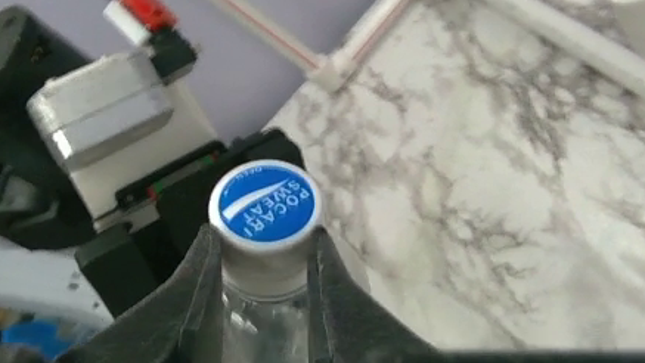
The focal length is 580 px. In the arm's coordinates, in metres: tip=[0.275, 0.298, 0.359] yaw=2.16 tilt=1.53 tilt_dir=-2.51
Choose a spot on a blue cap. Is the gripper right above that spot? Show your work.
Blue cap: at (264, 207)
Spot straight below the gripper: (274, 245)
Offset right in the image ≈ 0.004 m
Offset up in the image ≈ 0.006 m
Image right, in the arm's axes = (cos(yaw), sin(yaw)) = (cos(2.16), sin(2.16)) = (-0.556, 0.831)
Image up, in the arm's axes = (-sin(yaw), cos(yaw)) = (-0.831, -0.556)
Move = offset right × image right + offset up × image up = 0.004 × (-0.556, 0.831) + 0.006 × (-0.831, -0.556) = (-0.007, 0.000) m
Target = tip + move = (0.275, 0.298) + (-0.007, 0.000) = (0.268, 0.298) m
Distance to move = √((-0.007)² + 0.000²) = 0.007 m
Lined up (within 0.02 m)? 0.007 < 0.02, so yes
